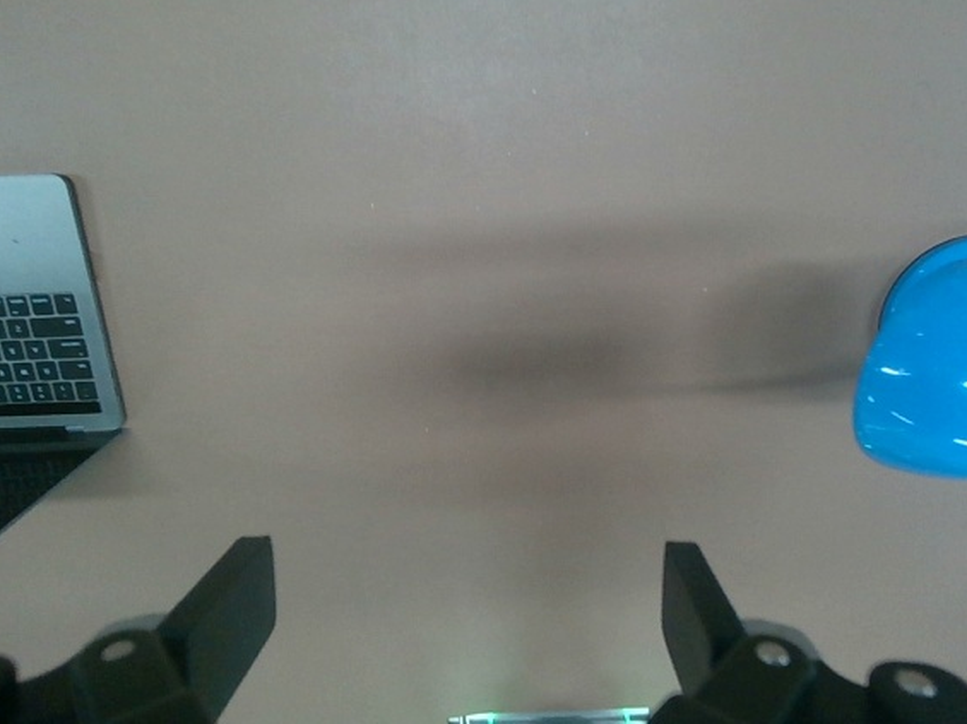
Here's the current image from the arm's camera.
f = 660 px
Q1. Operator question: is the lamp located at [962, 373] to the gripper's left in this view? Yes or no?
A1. no

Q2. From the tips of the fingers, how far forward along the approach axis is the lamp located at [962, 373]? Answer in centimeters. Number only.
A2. 13.1

